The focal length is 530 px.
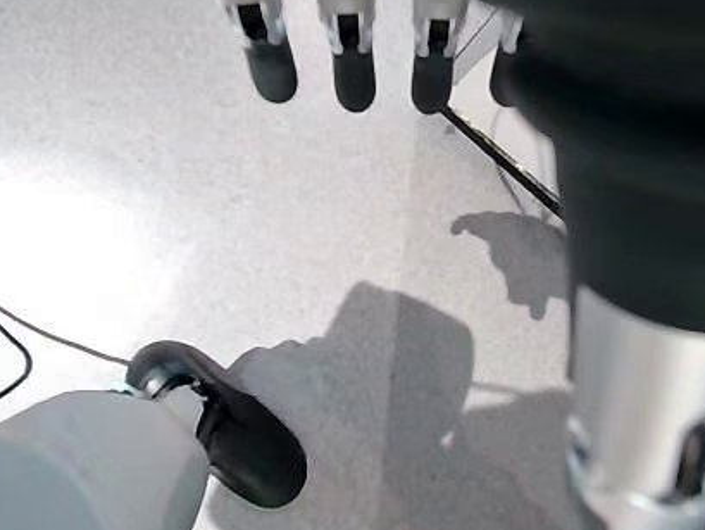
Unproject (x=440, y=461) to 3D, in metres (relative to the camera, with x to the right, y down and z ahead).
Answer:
(0.087, 0.193, 0.508)

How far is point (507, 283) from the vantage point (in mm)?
544

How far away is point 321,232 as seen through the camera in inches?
20.92

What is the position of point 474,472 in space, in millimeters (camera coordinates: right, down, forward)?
(122, 205, 510)

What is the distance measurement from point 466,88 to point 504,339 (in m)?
0.253

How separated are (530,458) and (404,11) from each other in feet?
1.611

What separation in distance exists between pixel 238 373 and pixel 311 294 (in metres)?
0.100

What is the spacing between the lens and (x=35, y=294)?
48.4 cm

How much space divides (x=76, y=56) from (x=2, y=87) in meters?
0.069

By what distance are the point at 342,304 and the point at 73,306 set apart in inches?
9.35

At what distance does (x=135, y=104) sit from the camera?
1.726ft

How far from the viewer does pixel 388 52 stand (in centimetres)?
57.3

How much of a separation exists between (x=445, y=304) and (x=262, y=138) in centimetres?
24.9

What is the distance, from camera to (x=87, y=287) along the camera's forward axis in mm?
491

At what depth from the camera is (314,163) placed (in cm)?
54.3

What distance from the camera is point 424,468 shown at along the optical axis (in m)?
0.505

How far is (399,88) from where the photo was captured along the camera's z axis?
0.566 meters

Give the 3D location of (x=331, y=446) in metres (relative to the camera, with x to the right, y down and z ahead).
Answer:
(-0.019, 0.172, 0.498)
